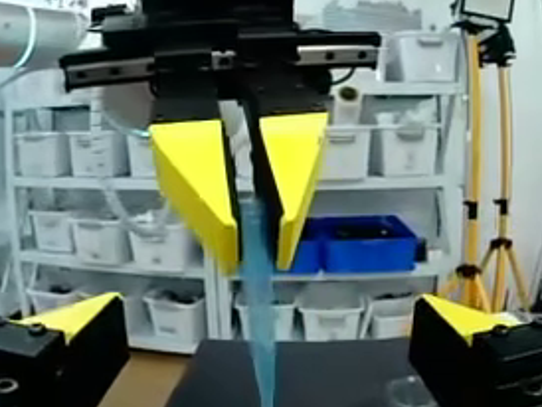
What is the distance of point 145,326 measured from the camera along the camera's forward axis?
215.4cm

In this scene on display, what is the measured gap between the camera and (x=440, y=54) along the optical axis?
1.695 metres

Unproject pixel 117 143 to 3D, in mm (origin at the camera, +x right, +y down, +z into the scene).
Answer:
(-774, -292, 1993)

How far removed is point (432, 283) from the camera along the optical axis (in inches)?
85.08

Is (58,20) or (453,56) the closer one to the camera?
(58,20)

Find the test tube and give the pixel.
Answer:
[258, 297]

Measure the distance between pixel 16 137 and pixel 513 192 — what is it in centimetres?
288.5

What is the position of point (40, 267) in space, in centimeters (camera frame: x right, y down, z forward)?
(-142.6, 43.6, 230.5)

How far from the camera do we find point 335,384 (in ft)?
1.919

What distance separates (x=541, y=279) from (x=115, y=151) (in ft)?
8.667

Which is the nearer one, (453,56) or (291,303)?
(453,56)

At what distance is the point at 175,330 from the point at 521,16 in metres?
2.738

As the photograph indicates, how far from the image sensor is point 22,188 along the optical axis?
233.3 cm

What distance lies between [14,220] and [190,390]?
1983mm

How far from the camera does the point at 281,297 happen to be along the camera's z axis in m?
2.122

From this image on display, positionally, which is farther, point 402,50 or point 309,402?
point 402,50

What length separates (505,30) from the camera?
162.7cm

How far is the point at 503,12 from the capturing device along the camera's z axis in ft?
4.843
